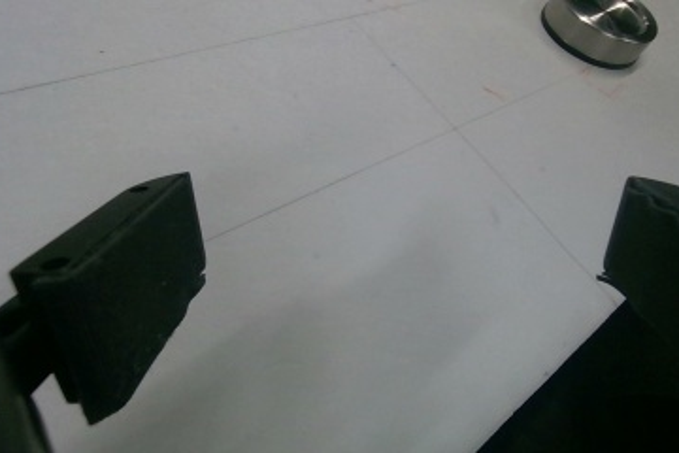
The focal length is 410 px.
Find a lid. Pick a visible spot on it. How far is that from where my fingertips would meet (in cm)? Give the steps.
Where the fingertips would meet: pixel (397, 208), depth ~ 10.8 cm
Lid: pixel (600, 25), depth ~ 25.5 cm
Forward = object depth - fingertip depth = 25.5 - 10.8 = 14.7 cm
Right of the fingertips ~ 13.4 cm
Down from the fingertips ~ -12.2 cm
Straight-line distance = sqrt(forward**2 + right**2 + down**2) = sqrt(14.7**2 + 13.4**2 + (-12.2)**2) = 23.3 cm
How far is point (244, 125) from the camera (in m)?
0.173
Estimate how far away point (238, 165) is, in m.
0.163
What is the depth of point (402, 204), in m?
0.172
